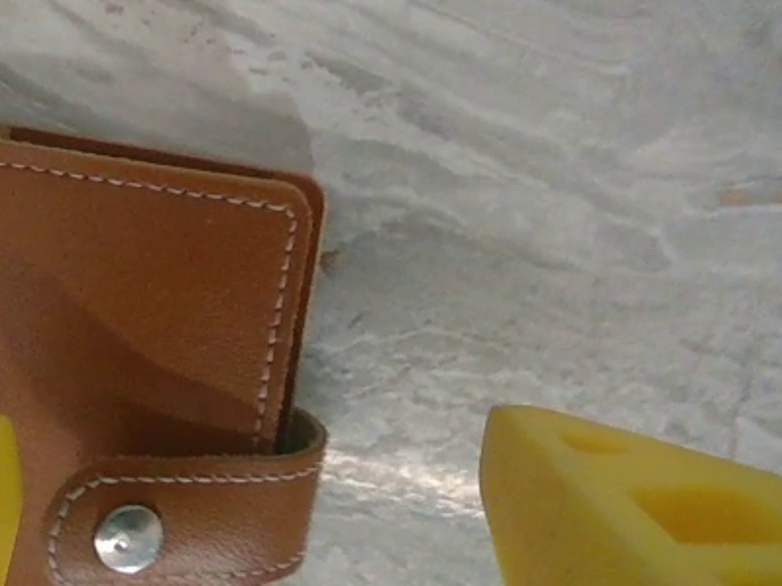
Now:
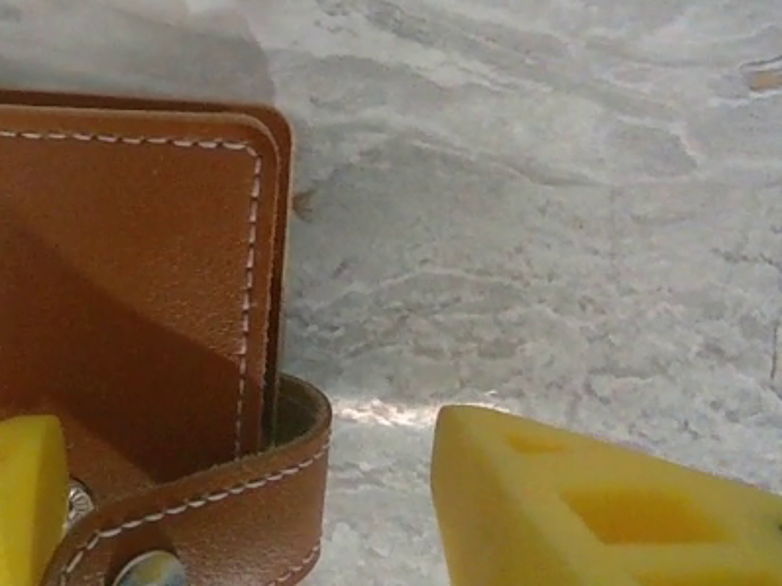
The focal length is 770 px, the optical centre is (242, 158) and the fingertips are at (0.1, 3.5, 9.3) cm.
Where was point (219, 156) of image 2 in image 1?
[262, 214]
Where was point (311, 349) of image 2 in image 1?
[324, 387]
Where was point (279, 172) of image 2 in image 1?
[311, 232]
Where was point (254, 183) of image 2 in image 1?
[289, 240]
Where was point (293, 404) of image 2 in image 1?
[298, 429]
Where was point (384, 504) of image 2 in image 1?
[374, 533]
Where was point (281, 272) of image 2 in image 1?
[305, 316]
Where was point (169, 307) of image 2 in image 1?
[208, 334]
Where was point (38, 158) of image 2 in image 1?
[116, 201]
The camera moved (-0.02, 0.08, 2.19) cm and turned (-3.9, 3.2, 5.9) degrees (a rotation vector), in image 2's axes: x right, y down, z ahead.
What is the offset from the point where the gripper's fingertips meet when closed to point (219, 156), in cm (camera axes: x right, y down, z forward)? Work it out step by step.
Same point in image 1: (262, 214)
Lens distortion: small
Corrected for the turn = (262, 214) rotated by (3.9, -3.2, -5.9) degrees = (222, 161)
Parallax in y = 161 − 156 = 5 px, too small to triangulate
Estimated depth ≈ 9.2 cm
Right of the camera = (x − centre x) × depth ÷ focal length = (219 − 242) × 9.2 ÷ 770 = -0.3 cm
Down from the camera = (y − centre y) × depth ÷ focal length = (156 − 158) × 9.2 ÷ 770 = 0.0 cm
From the fingertips = (right, down, depth) − fingertips = (-0.3, 0.0, 9.2) − (0.1, 3.5, 9.3) = (-0.4, -3.5, -0.1) cm
Would closing now pinch that exact spot? no
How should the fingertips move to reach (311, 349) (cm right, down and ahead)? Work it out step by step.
Same point in image 1: (324, 387)
Lens distortion: small
Corrected for the turn = (324, 387) rotated by (3.9, -3.2, -5.9) degrees = (300, 323)
Parallax in y = 323 − 349 = -26 px
Pixels from centre = 323 − 158 = 165 px
Depth = (focal length × move down − pixels from centre × move ahead) ÷ parallax = (770 × 0.08 − 165 × 2.19) ÷ (-26) = (61.6 − 361.35) ÷ (-26) = -299.75 ÷ (-26) = 11.5 cm
Right of the camera = (x − centre x) × depth ÷ focal length = (311 − 242) × 11.5 ÷ 770 = 1.0 cm
Down from the camera = (y − centre y) × depth ÷ focal length = (349 − 158) × 11.5 ÷ 770 = 2.9 cm
From the fingertips = (right, down, depth) − fingertips = (1.0, 2.9, 11.5) − (0.1, 3.5, 9.3) = (0.9, -0.6, 2.2) cm
Would closing now pinch that exact spot? no
